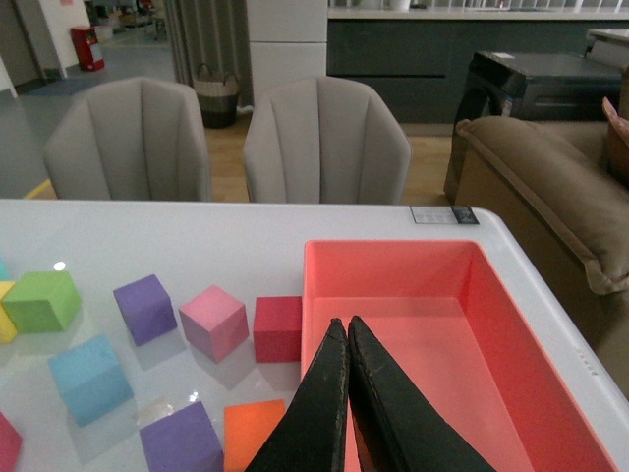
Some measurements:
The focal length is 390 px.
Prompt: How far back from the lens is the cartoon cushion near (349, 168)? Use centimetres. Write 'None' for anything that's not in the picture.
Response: None

Prompt: Quick check: how far is the salmon bin near (472, 296) from the spot at (543, 449)? Use centimetres. Write 'None' for anything that's not in the picture.
Response: 21.8 centimeters.

